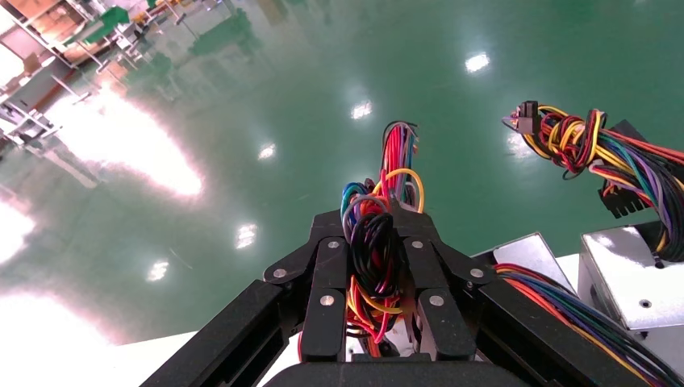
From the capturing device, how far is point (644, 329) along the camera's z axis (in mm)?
195

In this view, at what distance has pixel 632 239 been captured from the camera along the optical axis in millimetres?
222

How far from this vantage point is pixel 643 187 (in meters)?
0.196

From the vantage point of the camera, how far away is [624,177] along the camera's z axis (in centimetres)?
20.5

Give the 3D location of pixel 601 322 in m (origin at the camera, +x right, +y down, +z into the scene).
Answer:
(0.148, 0.072, 0.201)

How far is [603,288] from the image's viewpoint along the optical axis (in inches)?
8.67

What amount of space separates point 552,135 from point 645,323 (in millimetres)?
123

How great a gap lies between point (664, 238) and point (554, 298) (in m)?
0.071

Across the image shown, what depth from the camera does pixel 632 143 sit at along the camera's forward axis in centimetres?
20.9

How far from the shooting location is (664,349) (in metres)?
0.203

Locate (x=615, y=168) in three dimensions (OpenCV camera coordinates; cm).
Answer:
(16.1, -1.7, 20.7)

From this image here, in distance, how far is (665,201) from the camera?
19.3 cm

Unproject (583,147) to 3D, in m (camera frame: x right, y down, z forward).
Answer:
(0.152, -0.032, 0.221)

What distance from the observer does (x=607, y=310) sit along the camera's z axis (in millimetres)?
224
